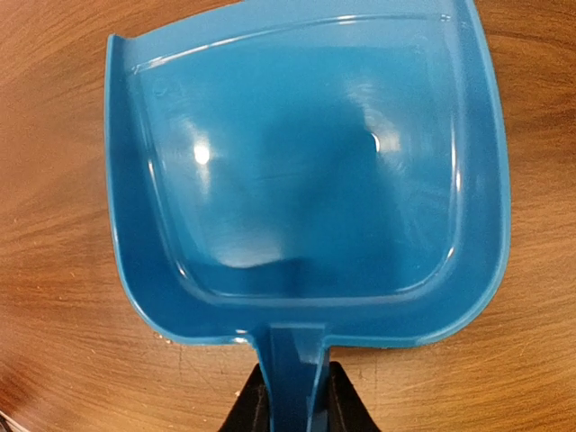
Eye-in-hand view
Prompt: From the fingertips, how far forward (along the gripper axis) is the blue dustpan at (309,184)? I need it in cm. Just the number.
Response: 3

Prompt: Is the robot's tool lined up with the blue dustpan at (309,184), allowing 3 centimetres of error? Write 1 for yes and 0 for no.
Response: 0

